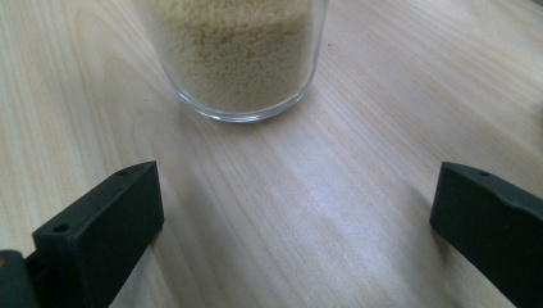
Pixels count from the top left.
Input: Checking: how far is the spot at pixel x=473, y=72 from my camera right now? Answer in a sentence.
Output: The depth is 4.8 inches.
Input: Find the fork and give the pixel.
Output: This image doesn't seem to have a fork in it.
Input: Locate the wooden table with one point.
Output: x=333, y=212
